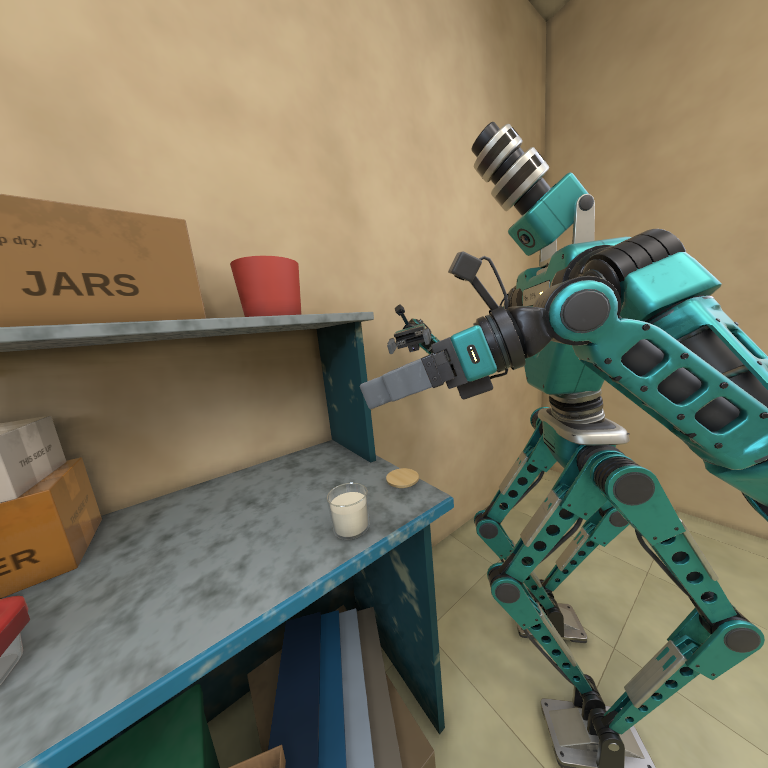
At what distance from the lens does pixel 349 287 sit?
0.93 meters

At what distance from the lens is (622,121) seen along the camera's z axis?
1302mm

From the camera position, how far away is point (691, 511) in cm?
136.0

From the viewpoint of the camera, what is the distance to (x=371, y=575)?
877 millimetres

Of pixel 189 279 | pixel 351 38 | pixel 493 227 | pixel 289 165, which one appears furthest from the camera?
pixel 493 227

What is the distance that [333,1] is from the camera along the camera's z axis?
810 millimetres

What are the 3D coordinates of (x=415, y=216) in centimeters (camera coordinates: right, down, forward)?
(12.4, -65.9, 106.7)

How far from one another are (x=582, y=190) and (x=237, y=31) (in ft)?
3.03

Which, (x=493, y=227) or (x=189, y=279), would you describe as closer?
(x=189, y=279)

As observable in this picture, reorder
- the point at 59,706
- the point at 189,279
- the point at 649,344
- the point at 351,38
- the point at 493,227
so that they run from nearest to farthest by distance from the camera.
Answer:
the point at 649,344 → the point at 59,706 → the point at 189,279 → the point at 351,38 → the point at 493,227

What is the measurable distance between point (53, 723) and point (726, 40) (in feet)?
8.05

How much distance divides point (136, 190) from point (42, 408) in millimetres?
505

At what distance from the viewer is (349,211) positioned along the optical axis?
90.3 cm

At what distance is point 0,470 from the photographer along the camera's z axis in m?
0.41

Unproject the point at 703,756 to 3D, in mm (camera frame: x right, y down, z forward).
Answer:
(751, 875, 637)

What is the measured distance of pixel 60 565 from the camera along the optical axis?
454 mm

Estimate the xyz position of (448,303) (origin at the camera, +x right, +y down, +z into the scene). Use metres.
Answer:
(0.291, -0.363, 1.224)

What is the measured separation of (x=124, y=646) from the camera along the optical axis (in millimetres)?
333

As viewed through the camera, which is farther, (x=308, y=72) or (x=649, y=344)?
(x=308, y=72)

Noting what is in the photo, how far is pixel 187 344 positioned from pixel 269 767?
0.86 meters

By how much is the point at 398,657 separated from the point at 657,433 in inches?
63.04

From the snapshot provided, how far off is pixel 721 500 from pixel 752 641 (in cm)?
117.9

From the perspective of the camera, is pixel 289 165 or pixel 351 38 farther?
pixel 351 38
